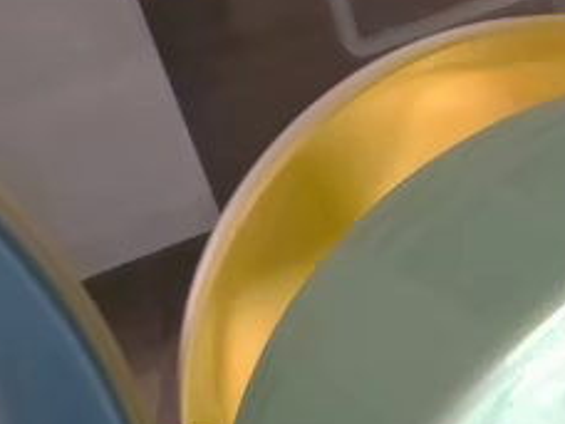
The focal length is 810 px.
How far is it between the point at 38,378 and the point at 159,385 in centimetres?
5.7

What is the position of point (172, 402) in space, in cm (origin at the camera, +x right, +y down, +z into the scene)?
(-2.6, 4.5, 18.9)

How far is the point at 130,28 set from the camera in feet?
0.555

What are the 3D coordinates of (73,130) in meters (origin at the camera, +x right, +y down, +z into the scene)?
(-0.045, -0.018, 0.171)

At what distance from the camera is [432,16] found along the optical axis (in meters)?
0.181

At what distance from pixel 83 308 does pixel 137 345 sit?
6.6 cm

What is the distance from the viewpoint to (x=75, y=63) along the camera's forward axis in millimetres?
168

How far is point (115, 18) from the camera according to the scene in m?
0.168

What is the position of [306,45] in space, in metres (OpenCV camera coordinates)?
(0.005, -0.037, 0.178)

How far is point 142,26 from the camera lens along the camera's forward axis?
0.170 meters

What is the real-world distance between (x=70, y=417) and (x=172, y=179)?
0.201 feet

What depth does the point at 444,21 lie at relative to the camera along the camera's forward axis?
0.598 feet

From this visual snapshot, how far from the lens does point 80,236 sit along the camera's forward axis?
17.6 cm

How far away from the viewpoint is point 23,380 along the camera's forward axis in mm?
137

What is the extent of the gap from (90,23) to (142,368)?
79 mm

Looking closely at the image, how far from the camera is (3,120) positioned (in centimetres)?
16.7
